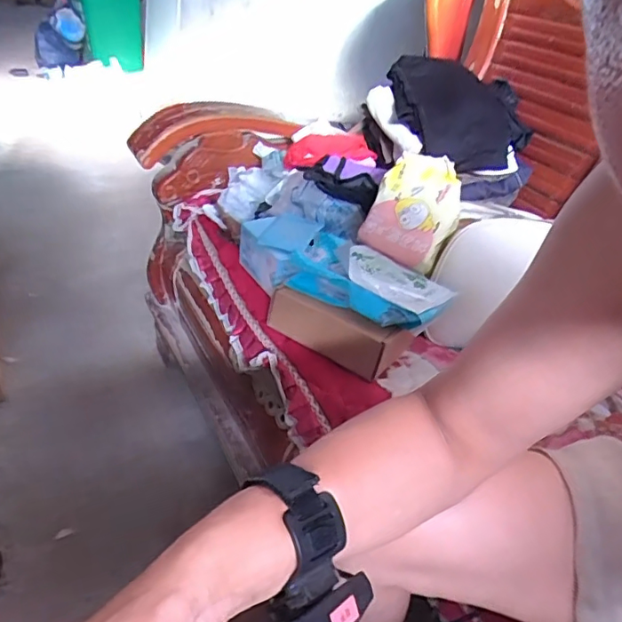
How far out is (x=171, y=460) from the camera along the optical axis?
3.456 feet

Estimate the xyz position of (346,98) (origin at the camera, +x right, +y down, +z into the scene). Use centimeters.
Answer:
(11.3, -68.6, 173.9)

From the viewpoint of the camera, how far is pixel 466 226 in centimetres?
83.5

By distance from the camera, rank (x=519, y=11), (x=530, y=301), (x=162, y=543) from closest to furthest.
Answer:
(x=530, y=301) < (x=162, y=543) < (x=519, y=11)

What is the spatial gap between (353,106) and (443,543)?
163.7 cm

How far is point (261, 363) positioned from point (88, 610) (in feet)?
1.549

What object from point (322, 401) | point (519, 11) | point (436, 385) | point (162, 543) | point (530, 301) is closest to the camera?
point (530, 301)

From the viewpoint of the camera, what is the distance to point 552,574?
1.367ft

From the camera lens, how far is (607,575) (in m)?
0.415

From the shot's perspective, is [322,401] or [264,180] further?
[264,180]

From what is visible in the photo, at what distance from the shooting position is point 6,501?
93.6 centimetres

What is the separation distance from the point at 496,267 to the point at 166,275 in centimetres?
69.4

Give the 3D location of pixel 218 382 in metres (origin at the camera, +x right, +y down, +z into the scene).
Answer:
(-0.162, 0.125, 0.943)

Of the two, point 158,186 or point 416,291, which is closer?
point 416,291

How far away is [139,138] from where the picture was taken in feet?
3.330

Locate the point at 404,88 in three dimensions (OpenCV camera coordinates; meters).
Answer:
(0.175, -0.416, 1.009)

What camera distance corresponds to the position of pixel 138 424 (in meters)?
1.114

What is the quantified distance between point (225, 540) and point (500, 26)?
3.736ft

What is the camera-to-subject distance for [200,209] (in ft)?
3.540

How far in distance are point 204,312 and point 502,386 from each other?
2.313 ft

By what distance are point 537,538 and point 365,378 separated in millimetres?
331

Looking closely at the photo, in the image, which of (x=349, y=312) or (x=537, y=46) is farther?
(x=537, y=46)

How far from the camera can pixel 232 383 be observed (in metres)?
0.871
